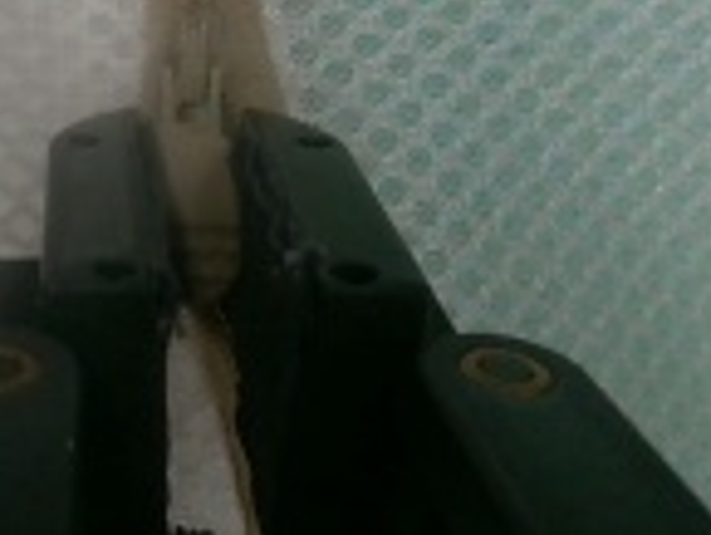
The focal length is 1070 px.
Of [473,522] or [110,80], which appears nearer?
[473,522]

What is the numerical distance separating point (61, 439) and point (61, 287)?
0.54 inches

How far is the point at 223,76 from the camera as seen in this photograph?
0.107m

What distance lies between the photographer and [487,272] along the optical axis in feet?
0.468

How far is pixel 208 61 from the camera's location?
0.350ft

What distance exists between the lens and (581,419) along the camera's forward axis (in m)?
0.072

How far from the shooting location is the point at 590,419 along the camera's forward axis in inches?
2.83

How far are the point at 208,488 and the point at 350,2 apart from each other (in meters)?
0.059

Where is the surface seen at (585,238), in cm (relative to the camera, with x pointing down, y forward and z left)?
(-0.4, 14.6, -2.8)

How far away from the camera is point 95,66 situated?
11.4cm

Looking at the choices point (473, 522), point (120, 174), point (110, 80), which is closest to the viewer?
point (473, 522)

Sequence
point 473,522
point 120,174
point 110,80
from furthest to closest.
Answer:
point 110,80
point 120,174
point 473,522

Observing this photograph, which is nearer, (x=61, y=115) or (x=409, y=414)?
(x=409, y=414)

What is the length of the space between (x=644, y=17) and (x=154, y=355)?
92 millimetres

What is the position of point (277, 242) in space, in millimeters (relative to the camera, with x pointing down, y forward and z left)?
(-2, 83, 6)

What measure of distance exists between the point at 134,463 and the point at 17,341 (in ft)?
0.041

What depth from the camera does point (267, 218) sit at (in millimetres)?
86

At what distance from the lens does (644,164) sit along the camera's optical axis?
147mm

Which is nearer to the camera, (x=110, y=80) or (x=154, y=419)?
(x=154, y=419)

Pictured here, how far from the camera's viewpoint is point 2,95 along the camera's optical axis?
0.122m

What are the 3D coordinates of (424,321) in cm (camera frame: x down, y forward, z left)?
(0.4, 7.7, -0.4)

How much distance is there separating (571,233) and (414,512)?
0.075 metres

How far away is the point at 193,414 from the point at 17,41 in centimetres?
5.0
